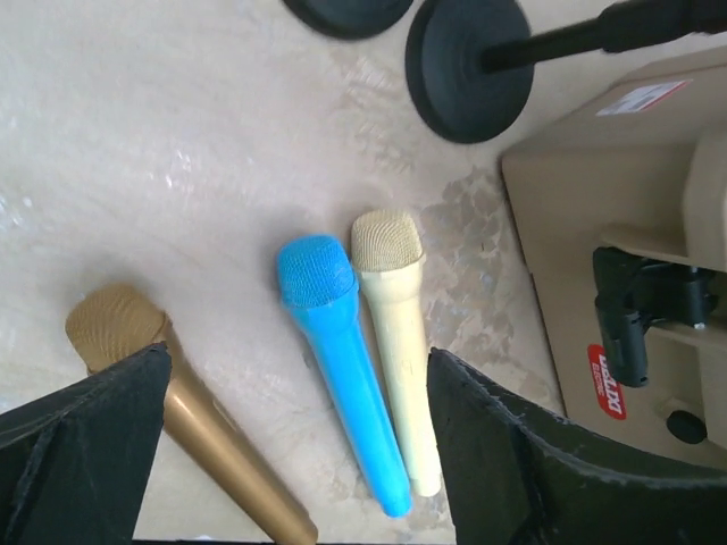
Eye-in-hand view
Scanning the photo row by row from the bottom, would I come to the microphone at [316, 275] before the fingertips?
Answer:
No.
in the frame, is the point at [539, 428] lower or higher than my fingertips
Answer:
The point at [539, 428] is lower in the frame.
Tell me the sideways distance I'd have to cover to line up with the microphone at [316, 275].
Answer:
Seen from the wrist camera, the microphone at [316, 275] is offset from the fingertips by 0.3 cm to the right.
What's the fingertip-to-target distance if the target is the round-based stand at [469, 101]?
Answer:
Right now, the round-based stand at [469, 101] is 26.4 cm from the gripper tips.
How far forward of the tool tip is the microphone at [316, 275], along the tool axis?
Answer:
In the gripper's forward direction, the gap from the tips to the microphone at [316, 275] measures 10.9 cm.
